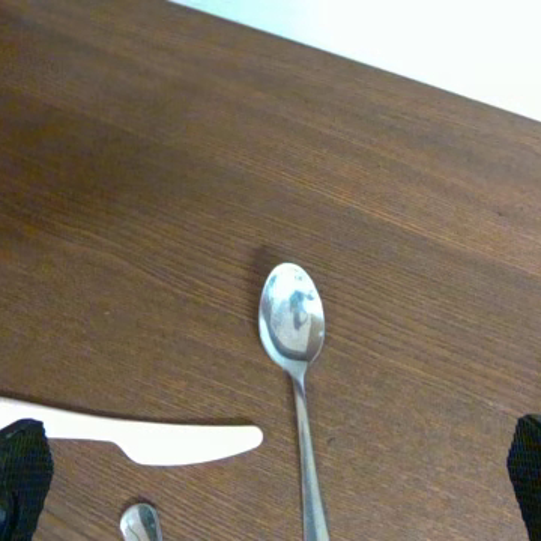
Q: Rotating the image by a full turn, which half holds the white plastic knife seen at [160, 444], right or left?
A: Left.
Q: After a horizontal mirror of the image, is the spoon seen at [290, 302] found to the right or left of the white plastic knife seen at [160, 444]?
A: Left.
